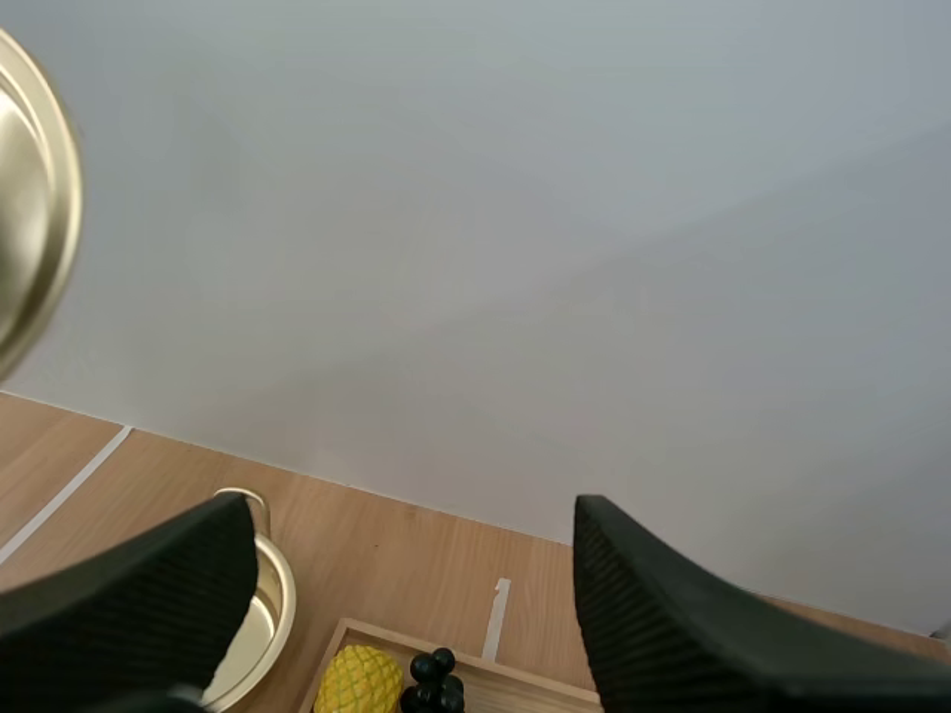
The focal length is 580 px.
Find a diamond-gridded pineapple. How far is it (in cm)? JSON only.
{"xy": [361, 682], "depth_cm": 40.7}
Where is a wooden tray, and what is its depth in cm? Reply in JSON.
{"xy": [497, 689], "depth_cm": 46.8}
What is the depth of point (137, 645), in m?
0.079
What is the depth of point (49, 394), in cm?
64.5
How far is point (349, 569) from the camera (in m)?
0.546
